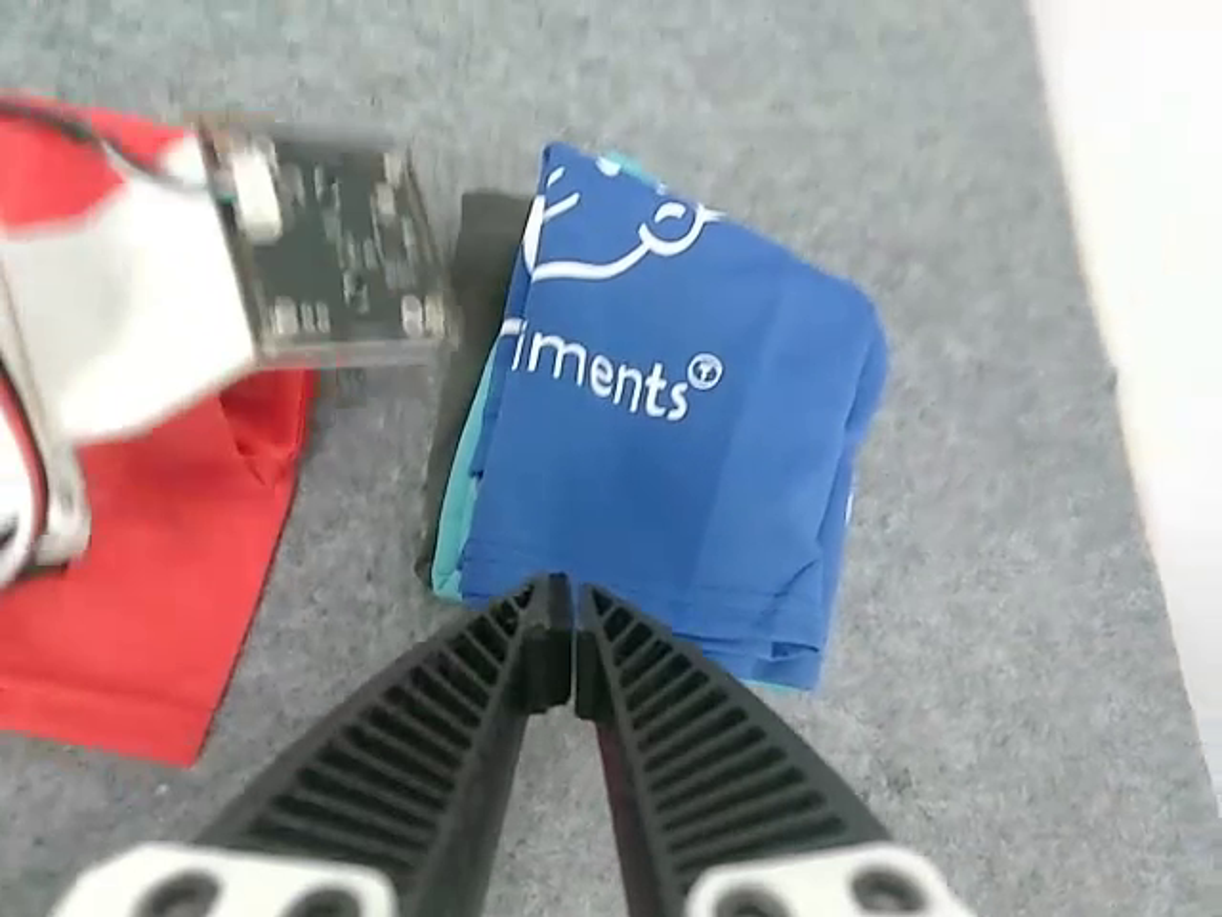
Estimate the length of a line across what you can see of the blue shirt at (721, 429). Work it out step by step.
Actual span ≈ 14.0 cm
Opposite edges: (486, 363), (853, 466)
Span in the image = √((853 - 486)² + (466 - 363)²) = 381 px
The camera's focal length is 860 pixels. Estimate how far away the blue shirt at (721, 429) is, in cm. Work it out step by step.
Distance = focal length · actual span / span in the image = 860 · 14.0 / 381 = 31.6 cm
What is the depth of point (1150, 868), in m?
0.413
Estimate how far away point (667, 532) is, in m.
0.297
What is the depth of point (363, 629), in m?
0.299
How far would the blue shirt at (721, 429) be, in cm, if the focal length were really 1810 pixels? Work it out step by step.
Distance = focal length · actual span / span in the image = 1810 · 14.0 / 381 = 66.5 cm
